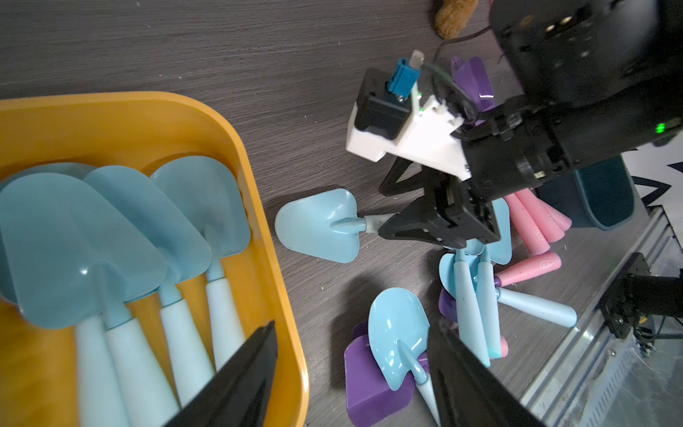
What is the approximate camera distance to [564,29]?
100 mm

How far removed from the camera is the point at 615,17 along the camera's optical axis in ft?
0.308

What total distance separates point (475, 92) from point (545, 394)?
40.9cm

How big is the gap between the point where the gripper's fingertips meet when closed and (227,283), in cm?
13.4

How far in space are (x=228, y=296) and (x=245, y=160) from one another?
9.9 cm

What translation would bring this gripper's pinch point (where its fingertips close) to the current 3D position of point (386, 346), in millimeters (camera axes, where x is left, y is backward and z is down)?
(-37, -132, 75)

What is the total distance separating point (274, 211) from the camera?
0.774 ft

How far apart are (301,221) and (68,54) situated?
23.0 centimetres

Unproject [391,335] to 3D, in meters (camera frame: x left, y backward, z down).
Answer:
(-0.043, -0.234, 0.119)

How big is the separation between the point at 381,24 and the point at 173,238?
35.7cm

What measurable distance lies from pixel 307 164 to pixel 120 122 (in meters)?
0.147

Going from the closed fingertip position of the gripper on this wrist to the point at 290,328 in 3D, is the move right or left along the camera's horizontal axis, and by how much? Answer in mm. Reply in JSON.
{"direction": "left", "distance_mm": 38}

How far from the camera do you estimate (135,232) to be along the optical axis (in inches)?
6.19

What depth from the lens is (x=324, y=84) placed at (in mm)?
285

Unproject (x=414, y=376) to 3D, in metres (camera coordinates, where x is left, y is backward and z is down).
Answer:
(-0.068, -0.240, 0.161)

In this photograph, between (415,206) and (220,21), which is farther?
(220,21)

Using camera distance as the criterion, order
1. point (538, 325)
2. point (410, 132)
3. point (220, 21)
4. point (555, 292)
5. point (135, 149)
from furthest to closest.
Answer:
1. point (555, 292)
2. point (538, 325)
3. point (220, 21)
4. point (135, 149)
5. point (410, 132)

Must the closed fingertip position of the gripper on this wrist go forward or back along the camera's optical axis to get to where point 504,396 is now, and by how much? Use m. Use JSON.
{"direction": "back", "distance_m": 0.042}

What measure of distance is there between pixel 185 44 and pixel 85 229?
0.606ft

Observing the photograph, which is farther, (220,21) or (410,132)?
(220,21)

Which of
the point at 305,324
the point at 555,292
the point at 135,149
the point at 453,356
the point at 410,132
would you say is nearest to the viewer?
the point at 453,356

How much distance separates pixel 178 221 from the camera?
172 millimetres

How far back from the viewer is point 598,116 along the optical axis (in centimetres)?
13.3

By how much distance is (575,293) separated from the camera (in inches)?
15.45

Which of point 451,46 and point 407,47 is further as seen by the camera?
point 451,46

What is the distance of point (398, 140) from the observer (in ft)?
0.518

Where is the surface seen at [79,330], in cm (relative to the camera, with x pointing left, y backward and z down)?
(17.5, -15.5, 7.6)
